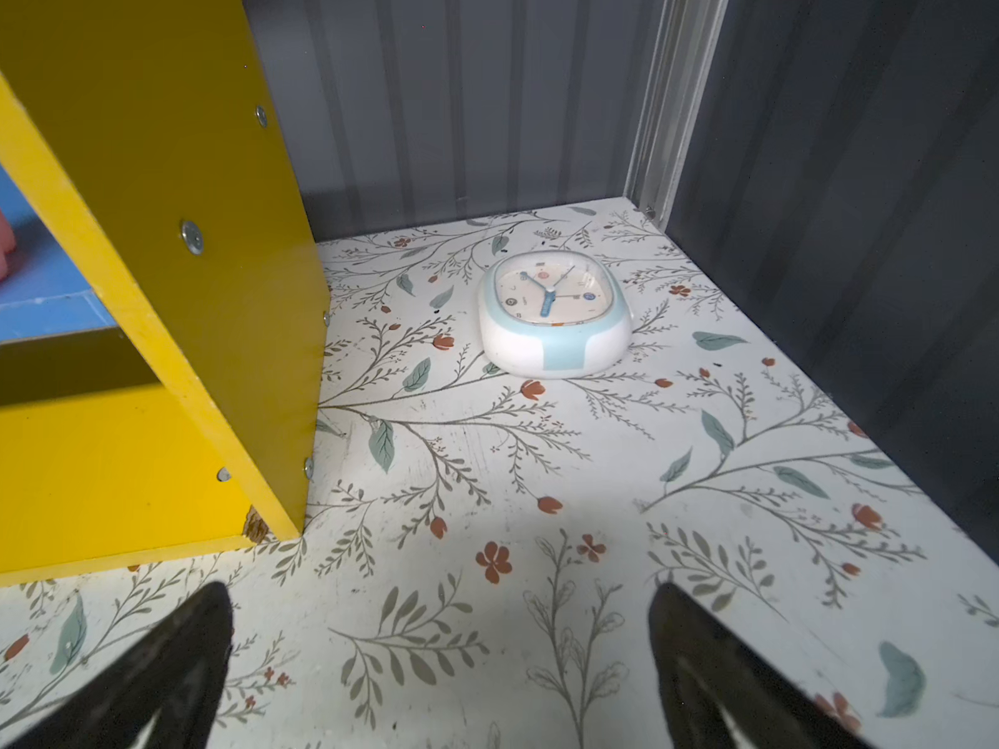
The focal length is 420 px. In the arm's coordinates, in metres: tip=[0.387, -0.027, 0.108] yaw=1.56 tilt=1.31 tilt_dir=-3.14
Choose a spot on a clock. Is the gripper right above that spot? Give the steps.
Clock: pixel (554, 317)
Going straight down, the gripper lands at: (454, 712)
Gap right in the picture ≈ 0.072 m
Gap up in the picture ≈ 0.181 m
Picture right, in the arm's axes = (cos(yaw), sin(yaw)) = (cos(1.56), sin(1.56)) = (0.011, 1.000)
Picture up, in the arm's axes = (-sin(yaw), cos(yaw)) = (-1.000, 0.011)
Move = gap right × picture right + gap up × picture up = 0.072 × (0.011, 1.000) + 0.181 × (-1.000, 0.011) = (-0.180, 0.074) m
Goal = tip + move = (0.387, -0.027) + (-0.180, 0.074) = (0.207, 0.047) m
Distance to move = √((-0.180)² + 0.074²) = 0.195 m
Lined up (within 0.02 m)? 0.195 ≥ 0.02, so no
